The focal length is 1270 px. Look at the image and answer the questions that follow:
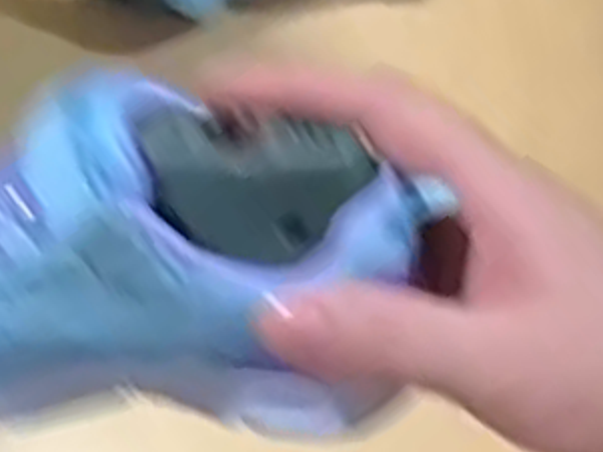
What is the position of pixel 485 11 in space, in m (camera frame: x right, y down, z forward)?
(0.099, -0.116, 0.687)

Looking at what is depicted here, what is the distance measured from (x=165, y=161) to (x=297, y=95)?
1.41 inches

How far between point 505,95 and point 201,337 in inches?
14.26

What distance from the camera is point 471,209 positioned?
1.041 feet

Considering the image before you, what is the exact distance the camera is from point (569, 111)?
63.8 cm

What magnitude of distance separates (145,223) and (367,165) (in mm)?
56

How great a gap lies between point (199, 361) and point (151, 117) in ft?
0.209

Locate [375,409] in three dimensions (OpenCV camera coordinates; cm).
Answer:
(2.0, 4.9, 34.2)

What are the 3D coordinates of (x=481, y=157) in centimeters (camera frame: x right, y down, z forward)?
(4.5, -1.7, 31.8)

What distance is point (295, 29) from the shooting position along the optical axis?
69.1 centimetres

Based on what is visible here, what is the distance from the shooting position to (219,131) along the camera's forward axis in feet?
1.063

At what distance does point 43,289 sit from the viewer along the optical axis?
0.332m

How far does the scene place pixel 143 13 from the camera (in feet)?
2.271

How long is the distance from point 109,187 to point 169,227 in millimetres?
17

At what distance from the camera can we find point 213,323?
32.7cm

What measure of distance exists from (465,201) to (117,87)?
0.090 meters

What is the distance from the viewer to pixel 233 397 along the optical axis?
0.345 meters

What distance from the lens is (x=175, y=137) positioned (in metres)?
0.320
